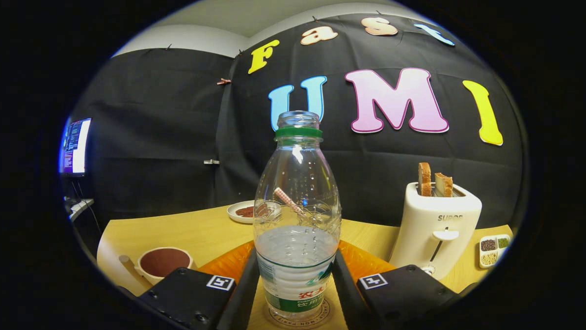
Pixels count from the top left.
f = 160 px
How far does point (227, 120) lie from the point of view of this shot?

1.044 m

As seen in the photo, which lies farther from the camera: point (267, 243) or point (172, 171)?

point (172, 171)

Please tell me the depth of point (320, 119) as seen from the camera.

0.592 m

If I'm looking through this camera, how far away is point (307, 149)?

0.103 m

